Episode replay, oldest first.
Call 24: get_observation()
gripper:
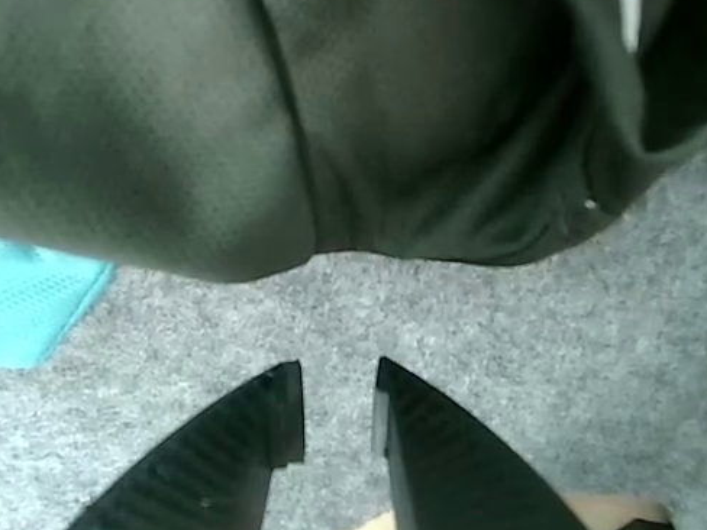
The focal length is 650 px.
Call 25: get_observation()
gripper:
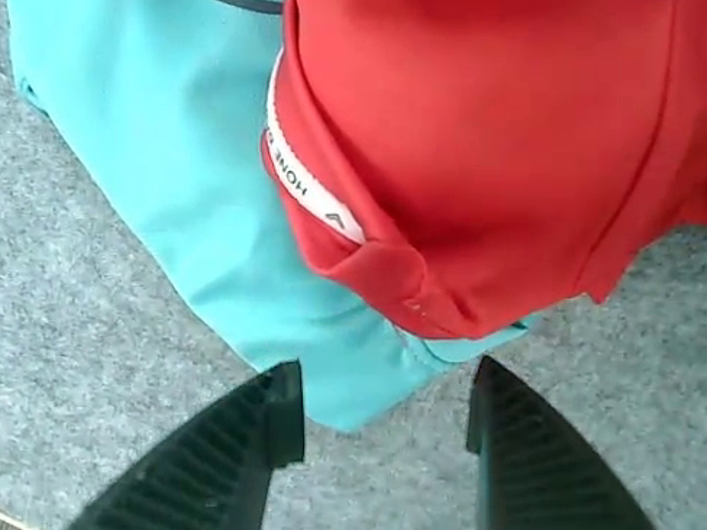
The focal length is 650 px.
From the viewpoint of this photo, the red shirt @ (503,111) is 14 centimeters away.
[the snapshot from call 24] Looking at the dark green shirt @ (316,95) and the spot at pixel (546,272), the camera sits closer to the dark green shirt @ (316,95).
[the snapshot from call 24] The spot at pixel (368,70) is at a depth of 9 centimeters.
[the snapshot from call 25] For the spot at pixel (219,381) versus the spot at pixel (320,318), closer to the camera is the spot at pixel (320,318).
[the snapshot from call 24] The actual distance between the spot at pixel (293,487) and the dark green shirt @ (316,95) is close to 13 centimeters.
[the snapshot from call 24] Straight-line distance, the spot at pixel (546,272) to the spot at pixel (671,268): 3 centimeters.
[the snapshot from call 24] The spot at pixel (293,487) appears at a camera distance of 19 centimeters.
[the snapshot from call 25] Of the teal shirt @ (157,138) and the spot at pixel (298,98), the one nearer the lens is the spot at pixel (298,98).
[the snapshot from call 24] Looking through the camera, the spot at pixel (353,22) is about 9 centimeters away.
